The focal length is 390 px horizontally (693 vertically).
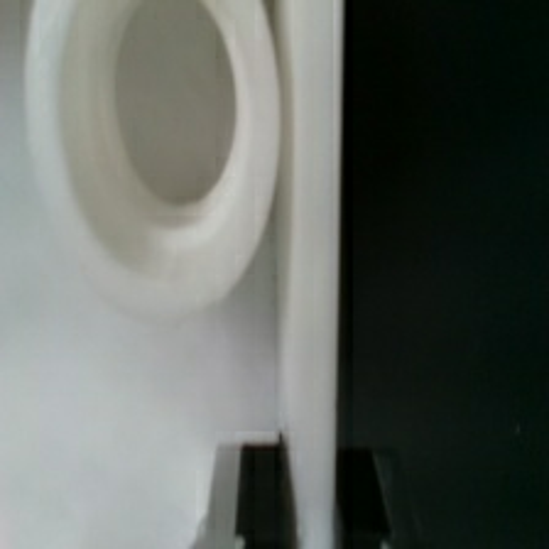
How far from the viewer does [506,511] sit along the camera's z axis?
4.77 inches

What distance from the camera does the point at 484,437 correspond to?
0.379 ft

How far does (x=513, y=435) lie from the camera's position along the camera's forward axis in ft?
0.384

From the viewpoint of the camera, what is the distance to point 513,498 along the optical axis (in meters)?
0.121

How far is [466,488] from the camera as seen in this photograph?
11.7 centimetres
